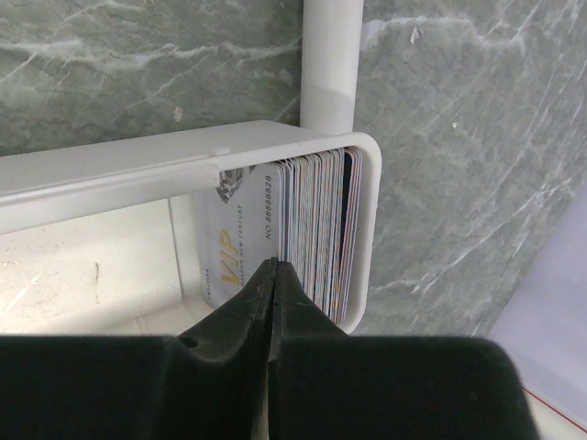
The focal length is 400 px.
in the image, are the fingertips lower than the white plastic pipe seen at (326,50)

yes

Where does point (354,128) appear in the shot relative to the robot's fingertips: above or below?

above

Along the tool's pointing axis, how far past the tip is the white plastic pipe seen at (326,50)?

roughly 8.4 cm

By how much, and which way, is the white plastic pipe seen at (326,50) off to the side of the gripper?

right: 2.0 cm

